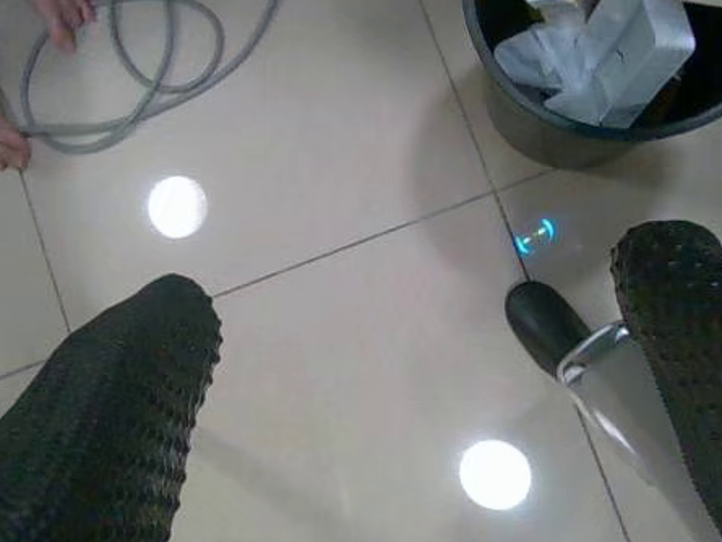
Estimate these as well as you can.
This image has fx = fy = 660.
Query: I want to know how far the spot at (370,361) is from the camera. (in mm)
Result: Estimated at 744mm.
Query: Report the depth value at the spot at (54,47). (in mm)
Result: Around 804mm.
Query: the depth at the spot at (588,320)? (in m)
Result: 0.711m, roughly.
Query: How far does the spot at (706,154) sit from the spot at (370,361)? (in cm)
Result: Somewhere around 42.5cm.
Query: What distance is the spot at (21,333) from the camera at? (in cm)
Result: Its depth is about 81.1cm.
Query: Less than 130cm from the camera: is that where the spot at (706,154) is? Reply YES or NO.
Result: YES
